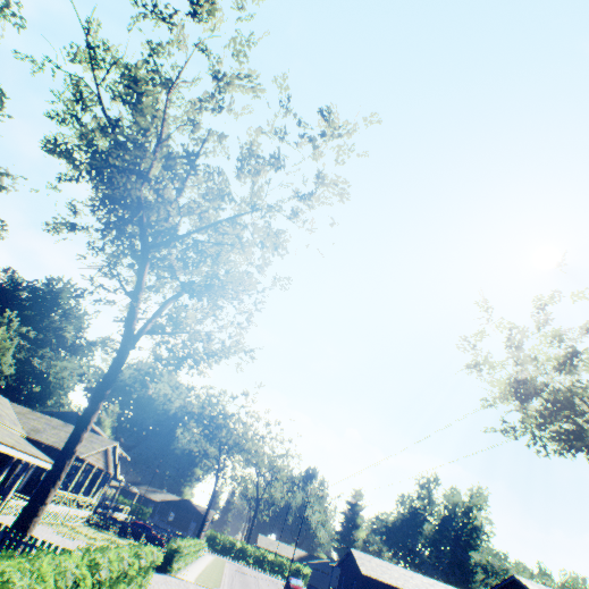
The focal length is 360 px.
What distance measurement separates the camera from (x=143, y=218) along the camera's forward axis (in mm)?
17970

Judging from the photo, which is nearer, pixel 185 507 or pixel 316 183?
pixel 316 183

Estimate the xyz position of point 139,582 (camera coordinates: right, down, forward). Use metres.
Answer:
(-5.96, 11.06, 13.60)

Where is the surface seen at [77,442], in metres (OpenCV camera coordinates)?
(-8.42, 5.74, 13.93)

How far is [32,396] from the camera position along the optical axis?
59.6 m

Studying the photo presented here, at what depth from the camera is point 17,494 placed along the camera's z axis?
80.0 feet

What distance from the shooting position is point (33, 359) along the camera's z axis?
59267 millimetres

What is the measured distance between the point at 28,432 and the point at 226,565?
113 feet

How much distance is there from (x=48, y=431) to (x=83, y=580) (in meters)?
25.7

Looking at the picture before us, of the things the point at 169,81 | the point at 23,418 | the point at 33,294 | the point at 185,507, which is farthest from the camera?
the point at 185,507

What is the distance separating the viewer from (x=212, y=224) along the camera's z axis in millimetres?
16587

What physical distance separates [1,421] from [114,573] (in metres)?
19.7

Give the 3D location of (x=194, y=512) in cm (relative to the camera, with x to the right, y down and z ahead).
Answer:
(-2079, 4537, 7423)

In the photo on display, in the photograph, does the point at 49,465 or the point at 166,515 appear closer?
the point at 49,465

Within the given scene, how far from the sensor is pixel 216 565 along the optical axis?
40.6m

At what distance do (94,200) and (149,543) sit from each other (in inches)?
1270

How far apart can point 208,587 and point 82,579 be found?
2091 cm

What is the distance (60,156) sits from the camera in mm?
23206

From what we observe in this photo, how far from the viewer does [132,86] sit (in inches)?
608

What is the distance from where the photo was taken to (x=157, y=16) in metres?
14.9

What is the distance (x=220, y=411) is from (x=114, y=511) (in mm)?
18214

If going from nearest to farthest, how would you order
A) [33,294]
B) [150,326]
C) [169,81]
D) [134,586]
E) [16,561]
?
[16,561]
[134,586]
[169,81]
[150,326]
[33,294]

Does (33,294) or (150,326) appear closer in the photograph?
(150,326)
